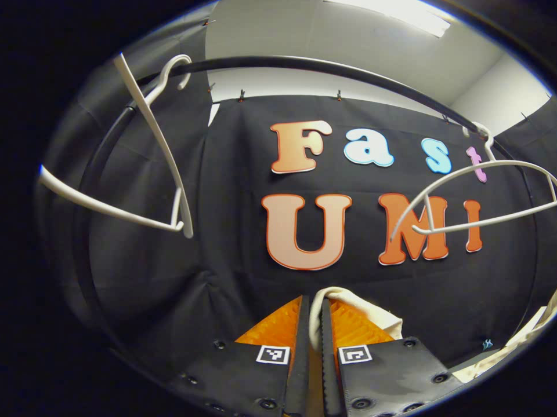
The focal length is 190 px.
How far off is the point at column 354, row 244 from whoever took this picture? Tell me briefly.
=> Along the camera's viewing axis, the point at column 354, row 244 is 58 centimeters out.
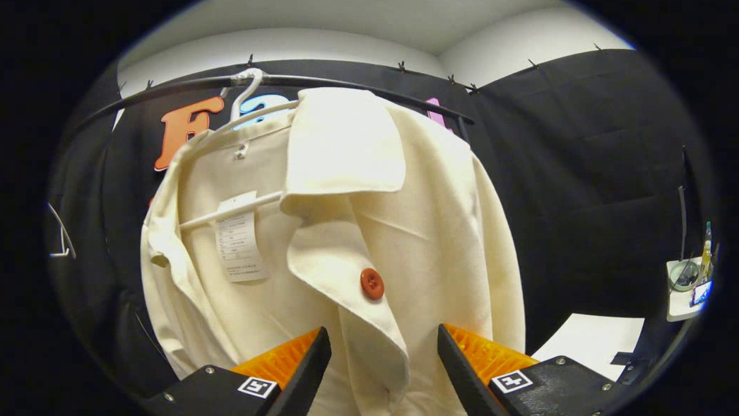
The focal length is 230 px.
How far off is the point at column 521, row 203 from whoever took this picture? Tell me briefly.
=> Along the camera's viewing axis, the point at column 521, row 203 is 111 centimeters out.
